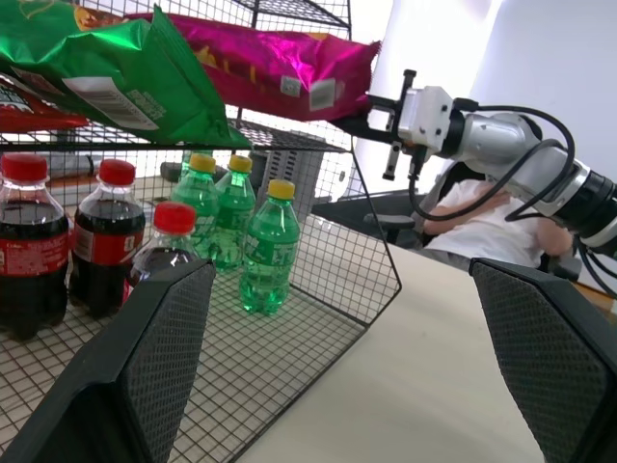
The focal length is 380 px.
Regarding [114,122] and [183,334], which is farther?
[114,122]

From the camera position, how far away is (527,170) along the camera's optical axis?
0.368 metres

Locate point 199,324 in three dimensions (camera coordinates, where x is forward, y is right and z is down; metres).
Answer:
(0.091, -0.026, 0.022)

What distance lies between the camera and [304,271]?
1.848ft

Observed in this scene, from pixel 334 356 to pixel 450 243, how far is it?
1.050 meters

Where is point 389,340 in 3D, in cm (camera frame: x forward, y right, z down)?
(45.7, 9.9, 12.8)

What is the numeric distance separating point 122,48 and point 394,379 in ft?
1.217

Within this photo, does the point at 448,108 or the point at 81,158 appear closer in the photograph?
the point at 448,108

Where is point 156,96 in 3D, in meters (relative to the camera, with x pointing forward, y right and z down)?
(0.172, -0.069, -0.063)

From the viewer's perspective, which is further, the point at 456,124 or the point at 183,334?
the point at 456,124

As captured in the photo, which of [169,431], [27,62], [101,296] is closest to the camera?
[169,431]

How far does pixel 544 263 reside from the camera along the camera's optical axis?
132.4 cm

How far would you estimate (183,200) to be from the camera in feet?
1.379

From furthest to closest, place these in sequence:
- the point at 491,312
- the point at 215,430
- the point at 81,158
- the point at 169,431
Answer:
the point at 81,158, the point at 215,430, the point at 491,312, the point at 169,431

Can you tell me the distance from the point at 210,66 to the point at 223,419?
0.271 meters

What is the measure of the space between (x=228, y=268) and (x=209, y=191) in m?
0.120

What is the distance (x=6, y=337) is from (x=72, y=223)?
10.8 cm

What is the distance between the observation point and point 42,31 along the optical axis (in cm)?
15.4

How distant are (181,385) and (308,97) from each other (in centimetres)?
25.2

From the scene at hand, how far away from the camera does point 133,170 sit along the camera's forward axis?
0.331 metres

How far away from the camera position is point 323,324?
1.495 ft

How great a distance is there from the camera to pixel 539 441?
7.3 centimetres

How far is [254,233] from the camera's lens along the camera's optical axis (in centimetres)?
40.7
